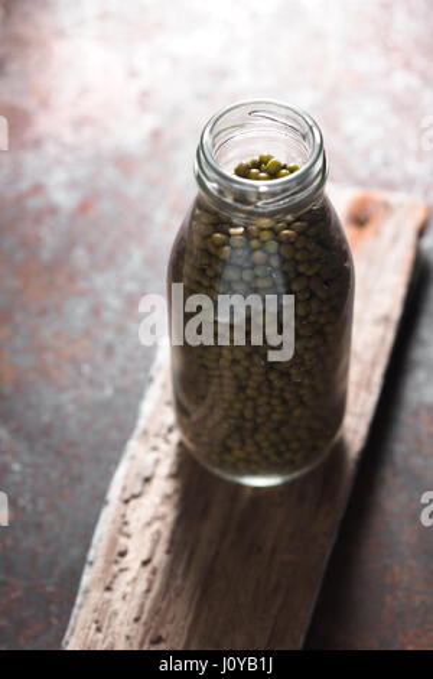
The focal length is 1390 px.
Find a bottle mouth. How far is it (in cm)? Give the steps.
Pixel: (253, 142)
Opposite edges: (197, 156), (325, 155)
Size in pixels = √((325 - 197)² + (156 - 155)²) = 128 px
Real size ≈ 4.3 cm
Distance = focal length · real size / size in pixels = 1390 · 4.3 / 128 = 46.7 cm
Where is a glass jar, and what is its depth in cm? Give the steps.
Pixel: (266, 266)
Opposite edges: (260, 483), (263, 101)
Size in pixels = √((263 - 260)² + (483 - 101)²) = 382 px
Real size ≈ 13.0 cm
Distance = focal length · real size / size in pixels = 1390 · 13.0 / 382 = 47.3 cm
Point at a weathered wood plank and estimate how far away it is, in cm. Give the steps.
Pixel: (230, 529)
Opposite edges: (134, 646), (425, 208)
Size in pixels = √((425 - 134)² + (646 - 208)²) = 526 px
Real size ≈ 20.0 cm
Distance = focal length · real size / size in pixels = 1390 · 20.0 / 526 = 52.9 cm
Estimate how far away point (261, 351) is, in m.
0.474
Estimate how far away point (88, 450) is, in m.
0.584
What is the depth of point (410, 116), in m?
0.688
